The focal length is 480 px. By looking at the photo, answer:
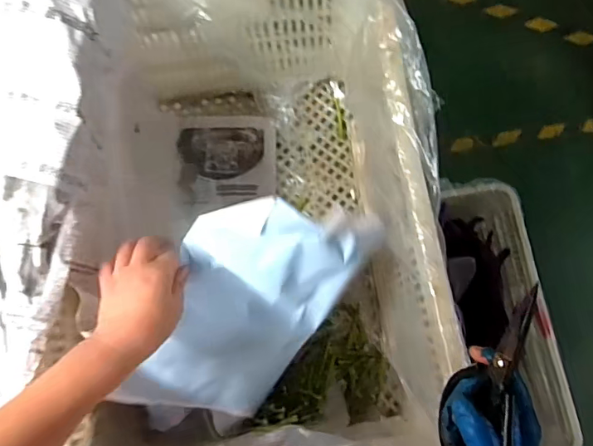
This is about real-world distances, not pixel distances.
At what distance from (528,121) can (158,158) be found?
1378 mm

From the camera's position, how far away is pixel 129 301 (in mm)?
443

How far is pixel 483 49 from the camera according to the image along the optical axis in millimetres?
1727

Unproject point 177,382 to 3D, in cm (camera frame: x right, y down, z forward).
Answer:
(-13.2, 18.0, 56.2)

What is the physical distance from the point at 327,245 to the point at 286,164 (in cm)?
33.2

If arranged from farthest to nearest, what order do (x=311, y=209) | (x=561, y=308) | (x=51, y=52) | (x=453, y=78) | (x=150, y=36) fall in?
1. (x=453, y=78)
2. (x=561, y=308)
3. (x=311, y=209)
4. (x=150, y=36)
5. (x=51, y=52)

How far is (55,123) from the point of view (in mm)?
492

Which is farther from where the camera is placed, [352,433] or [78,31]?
[352,433]

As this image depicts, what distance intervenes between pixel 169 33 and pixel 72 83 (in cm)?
22.1

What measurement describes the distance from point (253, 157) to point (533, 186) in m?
1.205

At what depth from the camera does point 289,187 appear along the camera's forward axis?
0.805 m

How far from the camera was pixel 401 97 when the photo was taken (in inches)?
18.95

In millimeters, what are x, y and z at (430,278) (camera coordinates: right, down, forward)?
(129, 53, 450)

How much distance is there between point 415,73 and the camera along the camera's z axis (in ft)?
1.591

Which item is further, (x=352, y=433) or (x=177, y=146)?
(x=177, y=146)

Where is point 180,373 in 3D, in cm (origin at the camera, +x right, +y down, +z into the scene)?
(-12.8, 16.8, 55.6)

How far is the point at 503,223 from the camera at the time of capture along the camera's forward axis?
1.105 meters

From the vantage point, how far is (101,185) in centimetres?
56.2

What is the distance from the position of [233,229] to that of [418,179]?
19.3 centimetres

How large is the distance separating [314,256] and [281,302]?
0.243 feet

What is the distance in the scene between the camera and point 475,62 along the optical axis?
1.762 metres

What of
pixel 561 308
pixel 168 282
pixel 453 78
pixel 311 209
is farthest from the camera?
pixel 453 78

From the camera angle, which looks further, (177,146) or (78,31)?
(177,146)
